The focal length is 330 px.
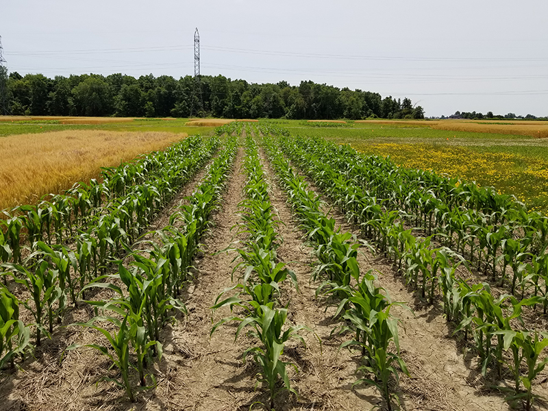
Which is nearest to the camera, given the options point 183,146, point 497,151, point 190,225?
point 190,225

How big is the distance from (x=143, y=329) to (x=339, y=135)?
34.3m

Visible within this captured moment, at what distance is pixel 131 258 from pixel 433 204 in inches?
229

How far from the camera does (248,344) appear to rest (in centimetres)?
366

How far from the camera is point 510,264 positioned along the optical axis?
445cm

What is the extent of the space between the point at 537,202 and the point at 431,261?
7169 mm

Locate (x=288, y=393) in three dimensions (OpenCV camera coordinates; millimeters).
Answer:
(126, 1689, 2963)

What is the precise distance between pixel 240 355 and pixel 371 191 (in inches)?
244

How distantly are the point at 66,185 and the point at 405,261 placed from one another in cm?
869

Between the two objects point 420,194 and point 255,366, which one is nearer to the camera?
point 255,366

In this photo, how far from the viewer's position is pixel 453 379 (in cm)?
309

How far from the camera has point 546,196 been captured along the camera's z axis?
31.2 ft

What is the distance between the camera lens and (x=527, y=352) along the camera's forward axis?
2664mm

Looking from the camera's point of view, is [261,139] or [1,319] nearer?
[1,319]

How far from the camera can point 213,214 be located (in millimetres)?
8555

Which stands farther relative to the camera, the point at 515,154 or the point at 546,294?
the point at 515,154

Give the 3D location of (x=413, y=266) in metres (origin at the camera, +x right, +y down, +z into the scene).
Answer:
(1.79, 0.79, 4.23)

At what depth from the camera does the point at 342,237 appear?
171 inches

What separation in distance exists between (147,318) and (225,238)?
355 cm

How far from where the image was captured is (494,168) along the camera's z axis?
49.9ft

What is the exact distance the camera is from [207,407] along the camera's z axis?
2.79 metres

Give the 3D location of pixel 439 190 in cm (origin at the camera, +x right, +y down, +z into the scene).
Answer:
(431, -38, 859)

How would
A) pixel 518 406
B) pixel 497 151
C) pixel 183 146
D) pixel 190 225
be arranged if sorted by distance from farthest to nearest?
pixel 497 151, pixel 183 146, pixel 190 225, pixel 518 406
